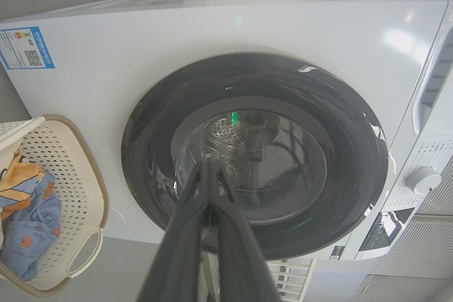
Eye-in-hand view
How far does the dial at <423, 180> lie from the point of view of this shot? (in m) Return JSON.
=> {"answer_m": 0.384}
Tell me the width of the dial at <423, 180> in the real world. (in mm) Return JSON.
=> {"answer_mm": 51}
